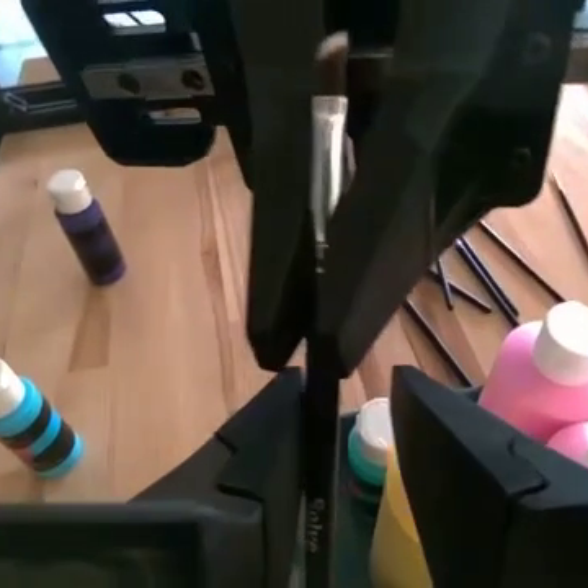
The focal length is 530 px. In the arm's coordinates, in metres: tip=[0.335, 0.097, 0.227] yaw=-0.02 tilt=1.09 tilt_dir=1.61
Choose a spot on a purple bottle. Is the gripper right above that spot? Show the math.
Purple bottle: pixel (92, 231)
Spot straight below the gripper: (357, 383)
Gap right in the image ≈ -0.197 m
Gap up in the image ≈ 0.250 m
Image right, in the arm's axes = (cos(yaw), sin(yaw)) = (cos(-0.02), sin(-0.02)) = (1.000, -0.020)
Image up, in the arm's axes = (-sin(yaw), cos(yaw)) = (0.020, 1.000)
Move = gap right × image right + gap up × image up = -0.197 × (1.000, -0.020) + 0.250 × (0.020, 1.000) = (-0.192, 0.254) m
New position = tip + move = (0.335, 0.097) + (-0.192, 0.254) = (0.143, 0.351) m
Distance to move = √((-0.192)² + 0.254²) = 0.318 m
Lined up (within 0.02 m)? 0.318 ≥ 0.02, so no
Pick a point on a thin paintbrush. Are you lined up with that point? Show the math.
Thin paintbrush: pixel (320, 474)
Spot straight below the gripper: (357, 383)
Gap right in the image ≈ -0.008 m
Gap up in the image ≈ -0.021 m
Image right, in the arm's axes = (cos(yaw), sin(yaw)) = (cos(-0.02), sin(-0.02)) = (1.000, -0.020)
Image up, in the arm's axes = (-sin(yaw), cos(yaw)) = (0.020, 1.000)
Move = gap right × image right + gap up × image up = -0.008 × (1.000, -0.020) + (-0.021) × (0.020, 1.000) = (-0.008, -0.021) m
New position = tip + move = (0.335, 0.097) + (-0.008, -0.021) = (0.327, 0.076) m
Distance to move = √((-0.008)² + (-0.021)²) = 0.022 m
Lined up (within 0.02 m)? 0.022 ≥ 0.02, so no
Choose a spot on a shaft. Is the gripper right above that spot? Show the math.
Shaft: pixel (329, 138)
Spot straight below the gripper: (357, 383)
Gap right in the image ≈ -0.002 m
Gap up in the image ≈ 0.024 m
Image right, in the arm's axes = (cos(yaw), sin(yaw)) = (cos(-0.02), sin(-0.02)) = (1.000, -0.020)
Image up, in the arm's axes = (-sin(yaw), cos(yaw)) = (0.020, 1.000)
Move = gap right × image right + gap up × image up = -0.002 × (1.000, -0.020) + 0.024 × (0.020, 1.000) = (-0.002, 0.024) m
New position = tip + move = (0.335, 0.097) + (-0.002, 0.024) = (0.333, 0.121) m
Distance to move = √((-0.002)² + 0.024²) = 0.024 m
Lined up (within 0.02 m)? 0.024 ≥ 0.02, so no
